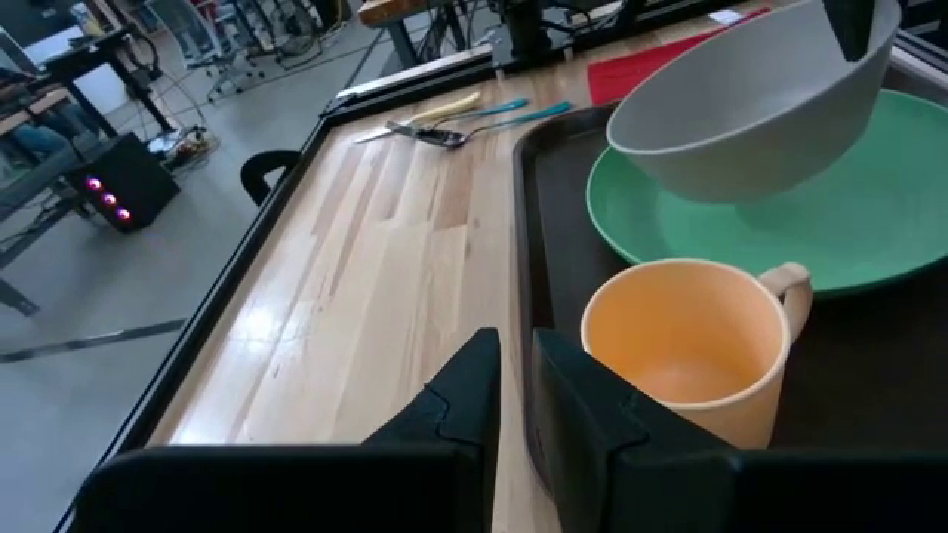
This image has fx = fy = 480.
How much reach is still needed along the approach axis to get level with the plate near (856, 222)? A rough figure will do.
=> 227 millimeters
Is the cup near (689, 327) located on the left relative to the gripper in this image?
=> No
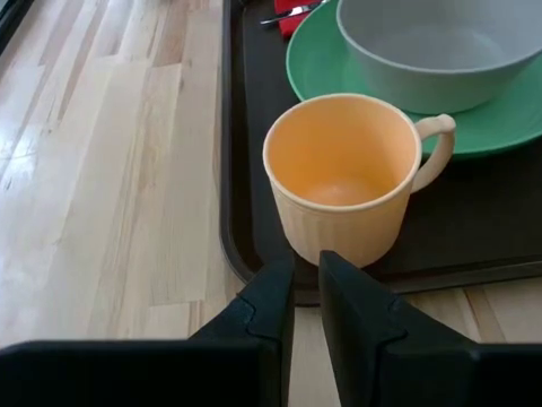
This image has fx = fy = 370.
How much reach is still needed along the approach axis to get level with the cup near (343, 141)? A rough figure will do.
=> 145 millimeters
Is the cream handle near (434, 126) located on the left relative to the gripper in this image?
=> No
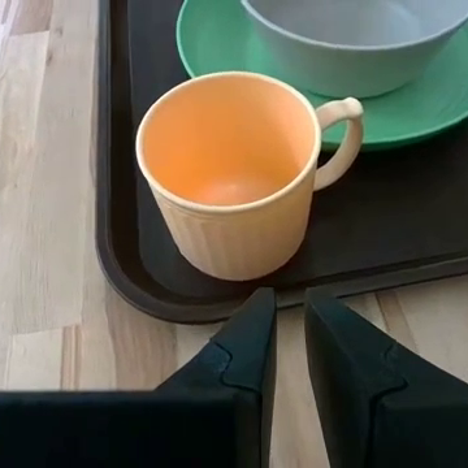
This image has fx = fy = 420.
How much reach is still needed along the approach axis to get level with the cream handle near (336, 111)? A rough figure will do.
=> 126 millimeters
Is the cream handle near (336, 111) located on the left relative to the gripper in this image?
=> No
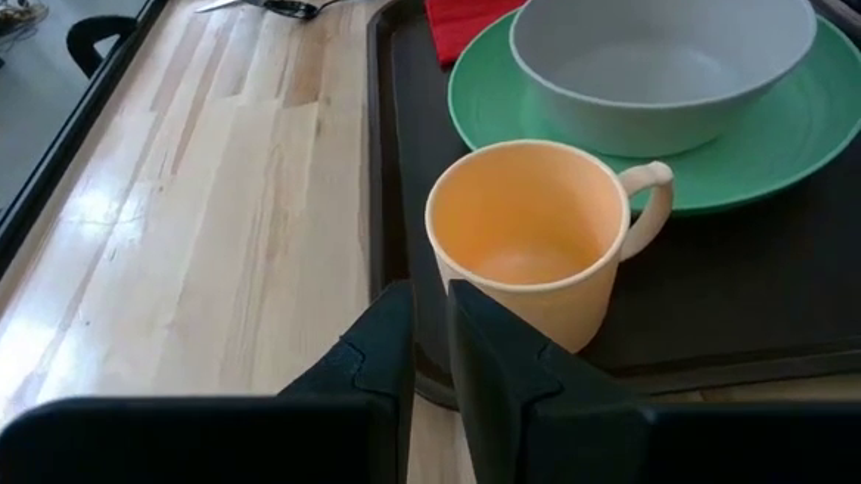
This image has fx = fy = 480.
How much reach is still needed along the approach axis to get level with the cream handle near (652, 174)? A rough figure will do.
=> 113 millimeters
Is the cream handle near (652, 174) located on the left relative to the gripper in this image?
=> No
